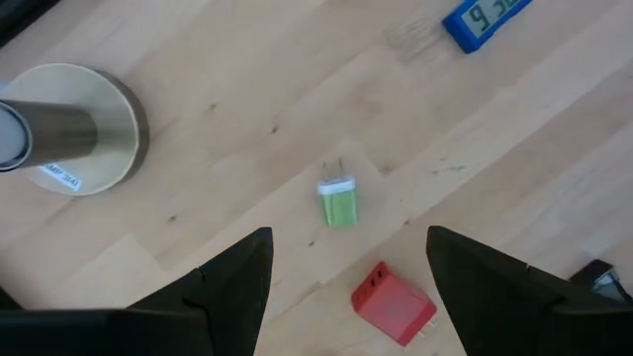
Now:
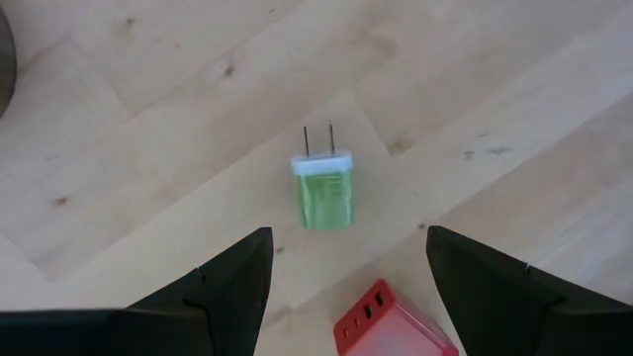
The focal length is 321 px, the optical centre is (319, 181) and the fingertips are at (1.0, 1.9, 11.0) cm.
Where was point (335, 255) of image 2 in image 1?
[349, 245]
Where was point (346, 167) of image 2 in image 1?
[351, 187]
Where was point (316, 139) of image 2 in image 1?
[331, 169]
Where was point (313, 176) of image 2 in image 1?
[331, 193]
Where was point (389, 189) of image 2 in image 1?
[382, 199]
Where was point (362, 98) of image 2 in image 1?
[360, 141]
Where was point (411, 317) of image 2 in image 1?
[404, 286]
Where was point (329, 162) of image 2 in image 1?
[340, 184]
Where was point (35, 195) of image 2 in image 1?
[156, 216]
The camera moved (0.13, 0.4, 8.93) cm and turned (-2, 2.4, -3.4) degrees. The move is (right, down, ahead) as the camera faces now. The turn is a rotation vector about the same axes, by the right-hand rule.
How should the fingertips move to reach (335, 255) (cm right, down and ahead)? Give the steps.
In image 1: (349, 245)
Lens distortion: small
With the camera's turn undone = (349, 245) rotated by (2, -2.4, 3.4) degrees = (332, 235)
Parallax in y = 235 - 255 = -20 px
Pixels from centre = 235 - 181 = 54 px
Depth = (focal length * move down - pixels from centre * move ahead) / parallax = (321 * 0.4 - 54 * 8.93) / (-20) = (128.4 - 482.22) / (-20) = -353.82 / (-20) = 17.7 cm
Right of the camera = (x - centre x) * depth / focal length = (335 - 319) * 17.7 / 321 = 0.9 cm
Down from the camera = (y - centre y) * depth / focal length = (255 - 181) * 17.7 / 321 = 4.1 cm
Offset = (right, down, depth) - fingertips = (0.9, 4.1, 17.7) - (1.0, 1.9, 11.0) = (-0.1, 2.2, 6.7) cm
Would closing now pinch that exact spot? no
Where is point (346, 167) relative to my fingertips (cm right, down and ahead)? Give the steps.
In image 1: (351, 187)
Lens distortion: small, but the shift is too small to rely on once the turn is undone
Depth by eye: about 14.9 cm
Right of the camera = (x - centre x) * depth / focal length = (346 - 319) * 14.9 / 321 = 1.3 cm
Down from the camera = (y - centre y) * depth / focal length = (167 - 181) * 14.9 / 321 = -0.6 cm
Offset = (right, down, depth) - fingertips = (1.3, -0.6, 14.9) - (1.0, 1.9, 11.0) = (0.3, -2.5, 3.9) cm
Would closing now pinch that exact spot? no
